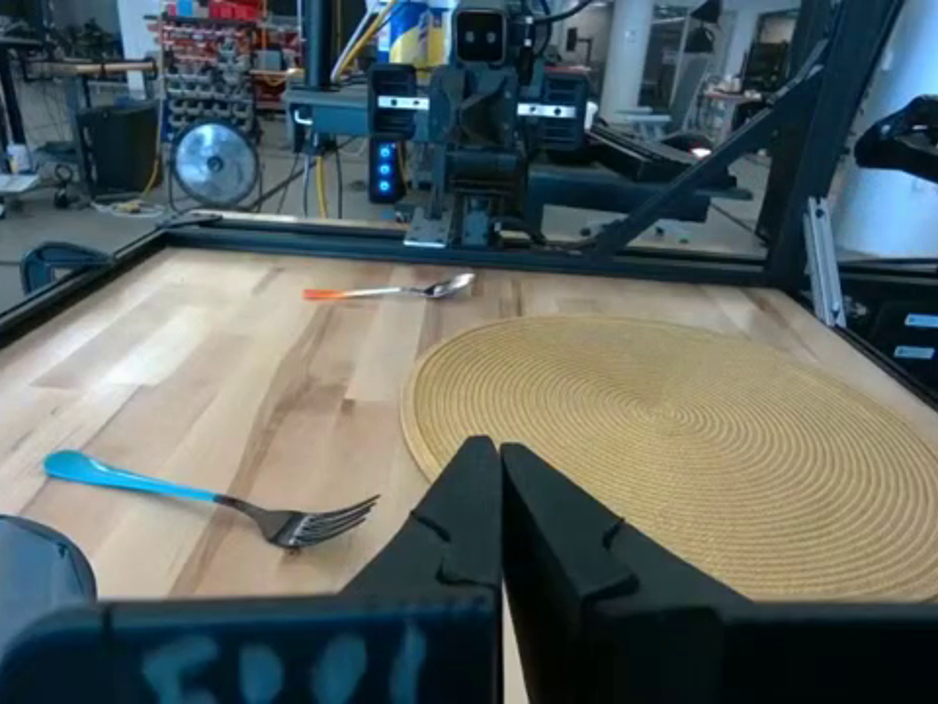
If the picture were mirrored vertically, on which side of the spoon at x=444, y=290 would the fork at x=296, y=528 show up, right or left?
A: left
B: right
=> A
If a marble started at the blue handle at x=75, y=468 and rolled straight toward the right edge of the photo, would it cross the photo's centre line?
A: yes
B: no
=> A
If someone viewed this photo upside down, would the fork at x=296, y=528 look lower than the spoon at x=444, y=290 to them?
A: no
B: yes
=> A
Would the spoon at x=444, y=290 need a longer hook than the fork at x=296, y=528 to pull it in to the camera?
A: yes
B: no
=> A
With a barrier placed midway between the blue handle at x=75, y=468 and the spoon at x=444, y=290, which side of it in the image, right or left, would the arm reach to grab the spoon at x=444, y=290?
A: left
B: right
=> B
If a robot cleared objects in order of distance from the camera, nearest first, would the blue handle at x=75, y=468 be cleared before the spoon at x=444, y=290?
A: no
B: yes
=> B
